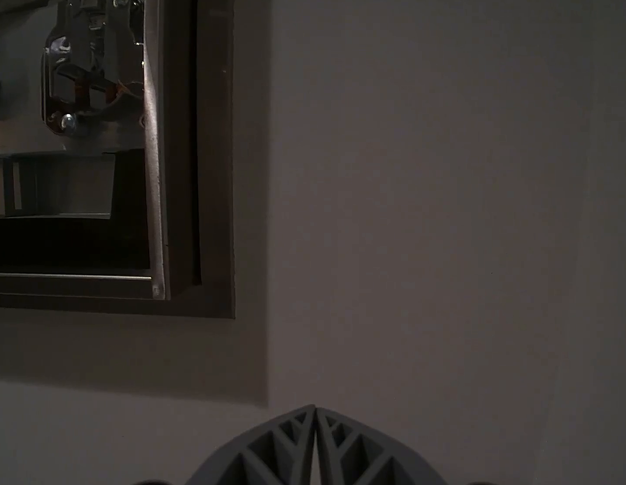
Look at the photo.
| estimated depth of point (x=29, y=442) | 34.0 centimeters |
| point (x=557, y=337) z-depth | 29.7 centimeters |
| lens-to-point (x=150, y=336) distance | 32.0 centimeters |
